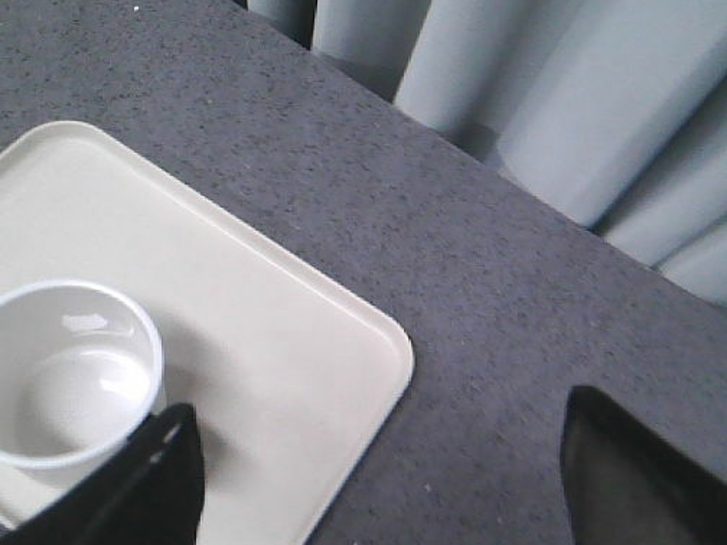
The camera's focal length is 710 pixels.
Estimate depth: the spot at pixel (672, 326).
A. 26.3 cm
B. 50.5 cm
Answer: B
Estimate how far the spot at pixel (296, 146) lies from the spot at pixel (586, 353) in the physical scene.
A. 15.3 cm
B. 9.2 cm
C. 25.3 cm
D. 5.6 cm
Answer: C
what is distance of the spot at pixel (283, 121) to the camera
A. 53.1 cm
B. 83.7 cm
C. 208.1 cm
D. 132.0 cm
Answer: A
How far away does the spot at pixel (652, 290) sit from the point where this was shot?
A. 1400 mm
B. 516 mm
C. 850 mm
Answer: B
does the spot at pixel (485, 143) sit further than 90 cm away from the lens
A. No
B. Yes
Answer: A
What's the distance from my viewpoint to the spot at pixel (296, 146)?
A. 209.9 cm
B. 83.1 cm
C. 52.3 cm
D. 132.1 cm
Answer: C
